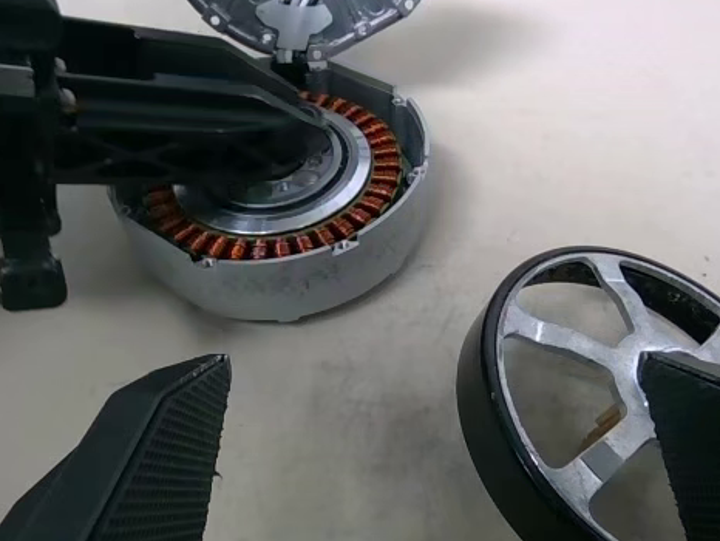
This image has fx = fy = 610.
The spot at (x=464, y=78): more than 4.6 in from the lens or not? Yep.
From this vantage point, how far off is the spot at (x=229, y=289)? The depth is 6.2 in.
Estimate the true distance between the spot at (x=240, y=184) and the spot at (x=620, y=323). roughly 4.4 in
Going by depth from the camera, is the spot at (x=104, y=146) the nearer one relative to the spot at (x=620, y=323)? Yep.
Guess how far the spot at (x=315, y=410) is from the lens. Close to 6.0 in.
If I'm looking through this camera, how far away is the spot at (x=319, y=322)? The depth is 6.8 in.
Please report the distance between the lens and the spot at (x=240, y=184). Close to 6.8 in.
